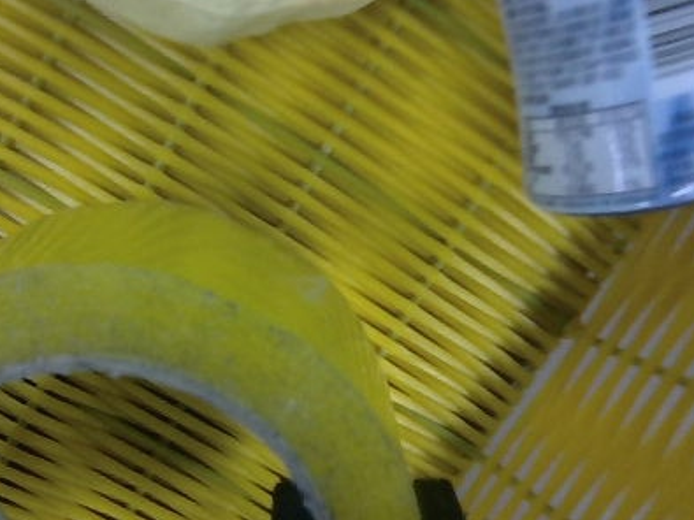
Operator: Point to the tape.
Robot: (141, 292)
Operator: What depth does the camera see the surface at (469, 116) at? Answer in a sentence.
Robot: Relative to the camera, the surface at (469, 116) sits at a depth of 8 inches.
